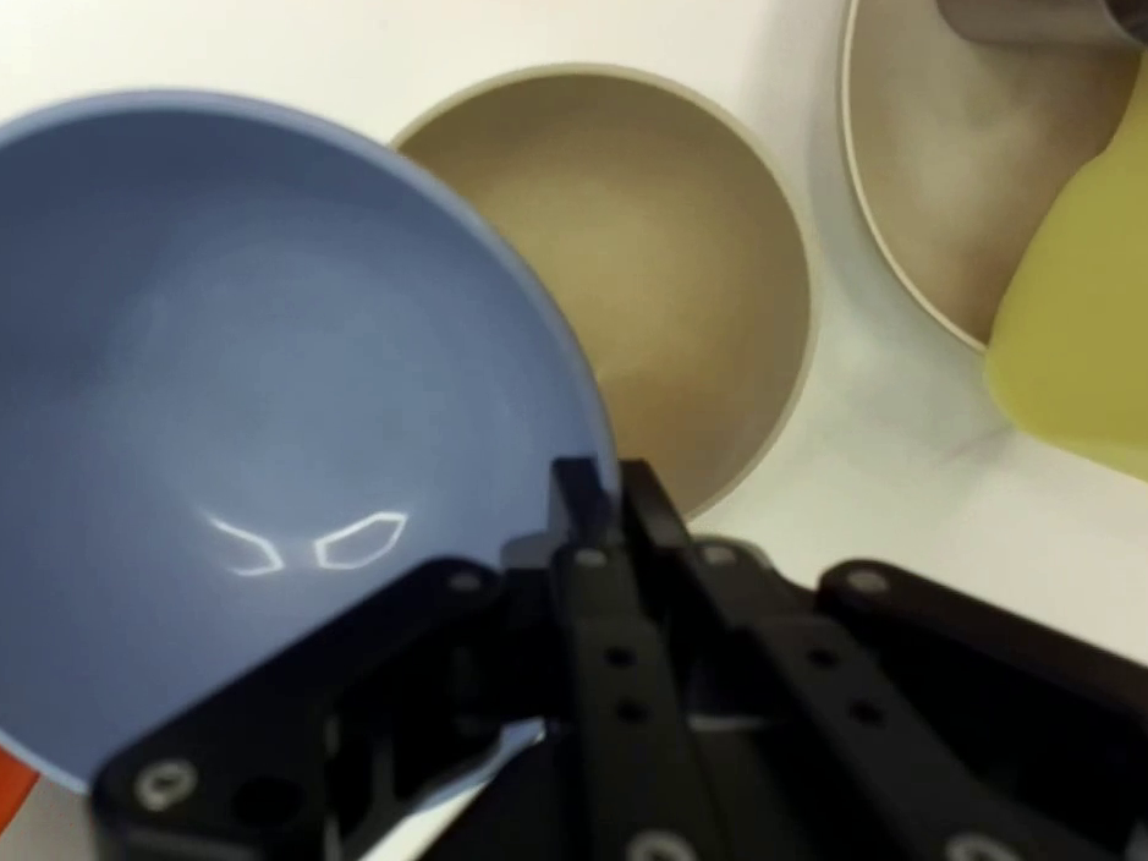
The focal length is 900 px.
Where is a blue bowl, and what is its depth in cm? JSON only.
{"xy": [210, 391], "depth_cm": 22.7}
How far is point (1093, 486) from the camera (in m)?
0.363
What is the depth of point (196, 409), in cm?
22.7
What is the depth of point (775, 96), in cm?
31.4
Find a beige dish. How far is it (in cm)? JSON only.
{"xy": [613, 171], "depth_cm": 29.3}
